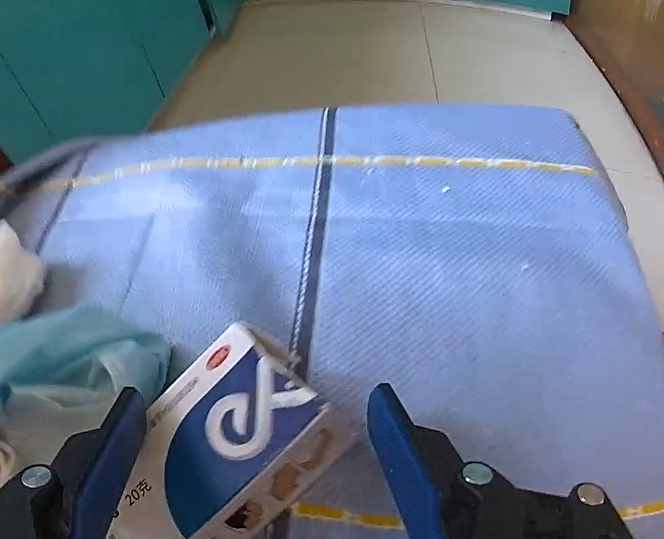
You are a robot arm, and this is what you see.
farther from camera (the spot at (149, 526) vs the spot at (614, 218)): The spot at (614, 218).
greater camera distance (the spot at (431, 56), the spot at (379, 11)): The spot at (379, 11).
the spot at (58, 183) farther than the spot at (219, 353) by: 10.6 cm.
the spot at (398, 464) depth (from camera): 8.9 cm.
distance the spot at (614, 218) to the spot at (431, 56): 109.1 cm.
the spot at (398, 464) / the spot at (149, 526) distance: 7.3 cm.
